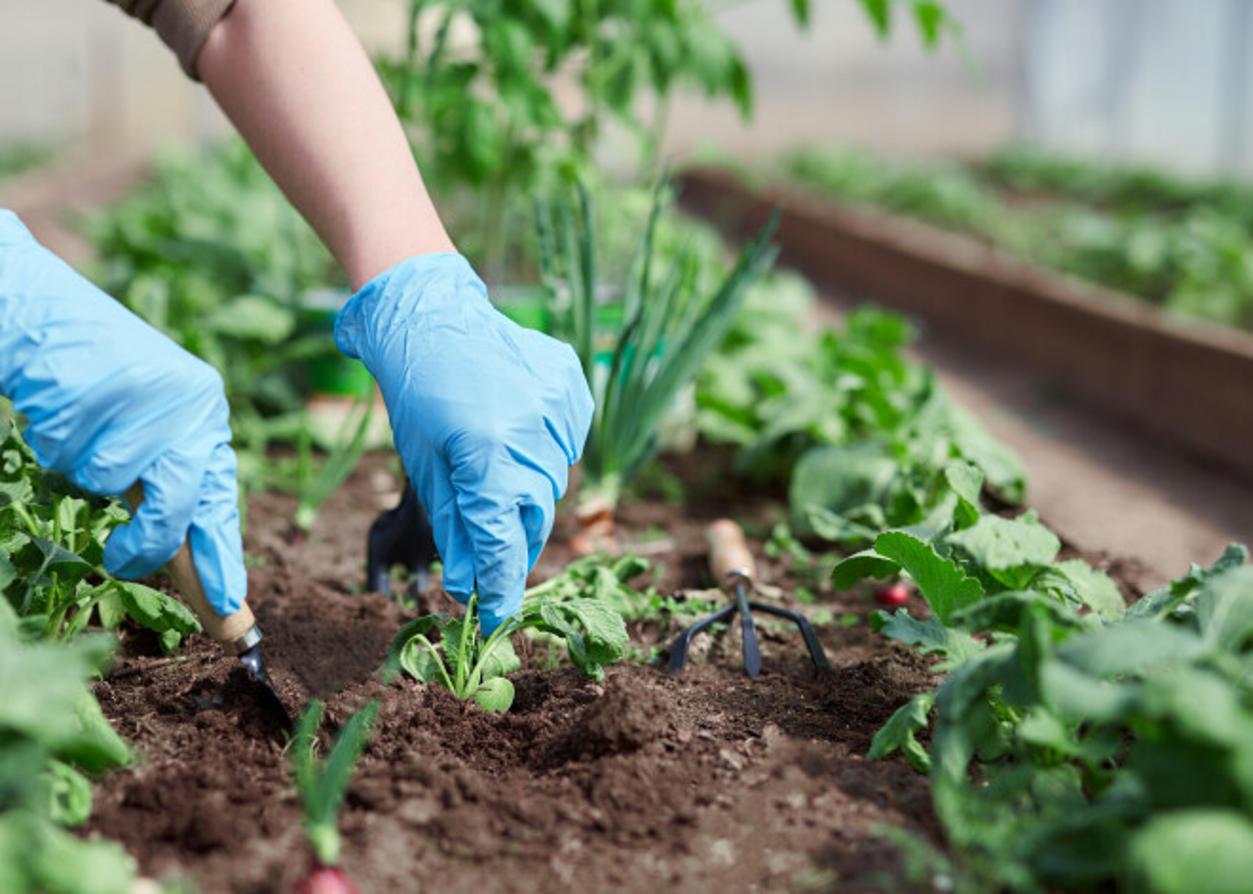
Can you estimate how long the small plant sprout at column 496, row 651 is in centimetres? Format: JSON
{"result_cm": 11}

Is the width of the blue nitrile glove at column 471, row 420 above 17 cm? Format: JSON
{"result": false}

